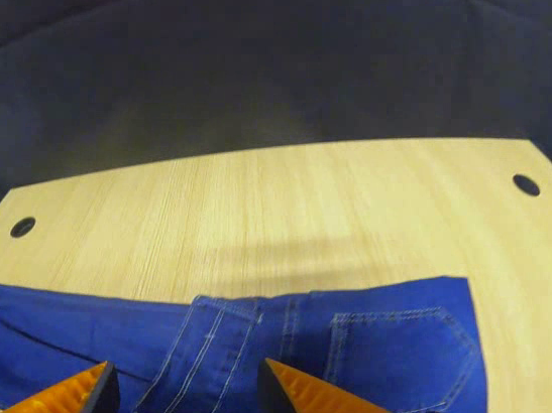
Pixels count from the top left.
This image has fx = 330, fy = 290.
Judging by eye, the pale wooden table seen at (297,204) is 36.3cm from the camera.
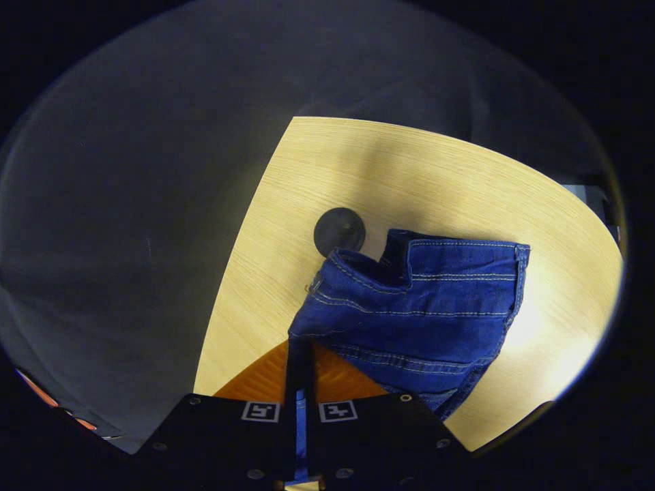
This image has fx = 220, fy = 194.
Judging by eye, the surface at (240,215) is 24.7cm from the camera.
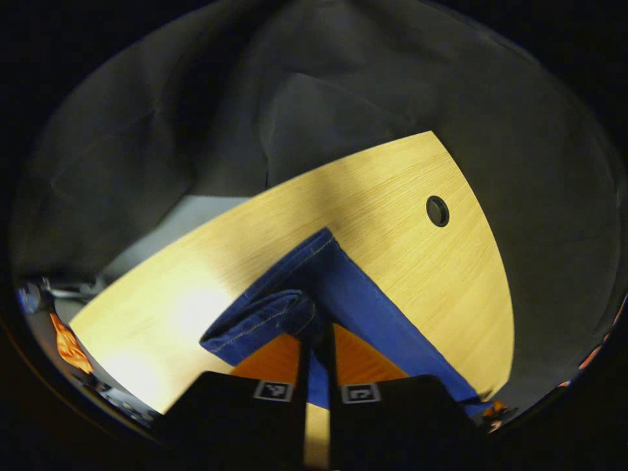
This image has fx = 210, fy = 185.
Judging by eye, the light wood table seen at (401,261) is 28.0cm from the camera.
